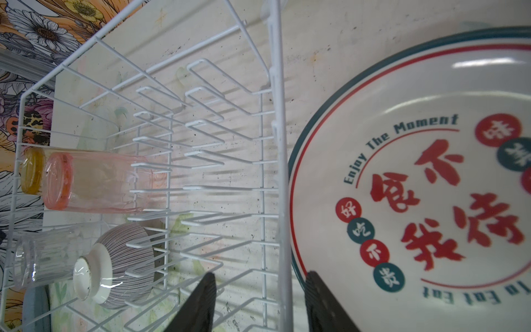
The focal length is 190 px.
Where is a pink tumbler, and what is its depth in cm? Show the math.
Position in the image: (89, 180)
Endpoints: (96, 212), (99, 152)
Size in pixels = sqrt((99 - 96)**2 + (212 - 152)**2) = 60 px
Real size ~ 7.0 cm
Depth = focal length * real size / size in pixels = 190 * 7.0 / 60 = 22.2 cm
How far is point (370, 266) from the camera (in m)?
0.14
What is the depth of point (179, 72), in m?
0.30
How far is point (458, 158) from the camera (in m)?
0.12
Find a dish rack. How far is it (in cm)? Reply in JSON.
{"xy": [155, 142], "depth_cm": 31.6}
